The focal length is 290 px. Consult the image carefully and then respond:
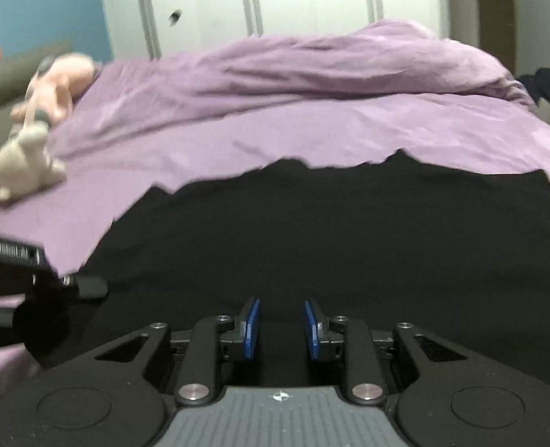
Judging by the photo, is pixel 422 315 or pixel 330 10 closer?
pixel 422 315

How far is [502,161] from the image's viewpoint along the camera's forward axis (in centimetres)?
28.2

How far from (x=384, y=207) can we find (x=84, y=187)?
47.4cm

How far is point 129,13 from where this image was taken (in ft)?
5.314

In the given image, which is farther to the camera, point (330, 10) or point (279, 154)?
point (330, 10)

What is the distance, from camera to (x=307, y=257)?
197mm

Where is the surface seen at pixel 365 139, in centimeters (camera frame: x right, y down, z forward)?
(12.8, -11.9, 39.1)

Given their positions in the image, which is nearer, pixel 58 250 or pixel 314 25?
pixel 58 250

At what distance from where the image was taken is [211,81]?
652mm

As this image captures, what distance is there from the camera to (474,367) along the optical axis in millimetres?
55

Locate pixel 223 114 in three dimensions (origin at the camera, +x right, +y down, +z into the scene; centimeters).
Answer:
(-11.7, -25.2, 63.8)

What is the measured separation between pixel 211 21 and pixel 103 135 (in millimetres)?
1516

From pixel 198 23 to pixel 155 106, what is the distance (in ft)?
4.933

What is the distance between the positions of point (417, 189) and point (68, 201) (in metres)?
0.503

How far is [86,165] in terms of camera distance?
547 mm

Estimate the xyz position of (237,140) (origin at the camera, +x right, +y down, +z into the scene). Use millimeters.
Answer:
(-59, -132, 454)

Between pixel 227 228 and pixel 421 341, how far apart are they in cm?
18.8

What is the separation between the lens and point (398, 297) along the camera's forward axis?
0.155 m

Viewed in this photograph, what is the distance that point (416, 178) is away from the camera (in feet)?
0.851

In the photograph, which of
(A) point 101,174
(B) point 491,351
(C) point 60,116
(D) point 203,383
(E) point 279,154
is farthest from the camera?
(C) point 60,116

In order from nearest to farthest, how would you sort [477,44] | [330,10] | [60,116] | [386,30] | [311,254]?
[311,254] → [386,30] → [60,116] → [330,10] → [477,44]

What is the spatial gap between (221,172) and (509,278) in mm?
328

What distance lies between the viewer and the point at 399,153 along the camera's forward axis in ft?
0.961
